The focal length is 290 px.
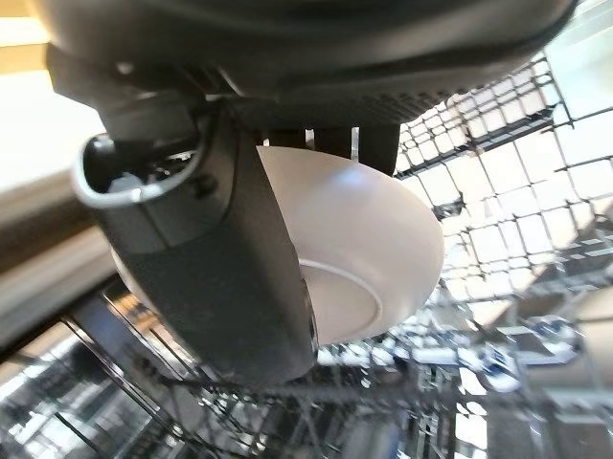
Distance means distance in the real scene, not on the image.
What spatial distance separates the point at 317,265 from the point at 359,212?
2.3cm

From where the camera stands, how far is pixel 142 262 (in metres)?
0.06

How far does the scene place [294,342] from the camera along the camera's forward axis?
74mm

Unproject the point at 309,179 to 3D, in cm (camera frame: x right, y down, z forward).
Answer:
(0.1, -2.0, 9.8)

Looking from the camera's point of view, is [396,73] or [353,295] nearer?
[396,73]

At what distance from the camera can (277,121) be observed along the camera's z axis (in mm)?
75

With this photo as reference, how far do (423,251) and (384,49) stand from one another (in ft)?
0.27

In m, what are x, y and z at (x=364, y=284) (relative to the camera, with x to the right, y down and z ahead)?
(0.022, 0.016, 0.107)

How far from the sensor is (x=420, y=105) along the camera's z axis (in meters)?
0.07

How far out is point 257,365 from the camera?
75 millimetres

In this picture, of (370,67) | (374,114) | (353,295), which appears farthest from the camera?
(353,295)

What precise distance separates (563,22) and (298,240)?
0.08 m

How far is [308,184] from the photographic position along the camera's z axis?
9.8 centimetres

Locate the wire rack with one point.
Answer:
[498,190]

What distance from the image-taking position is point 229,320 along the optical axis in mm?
63

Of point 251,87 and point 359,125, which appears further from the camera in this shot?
point 359,125

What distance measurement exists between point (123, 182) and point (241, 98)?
0.03 metres

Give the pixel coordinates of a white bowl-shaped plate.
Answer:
(374, 240)

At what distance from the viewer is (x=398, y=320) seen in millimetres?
125
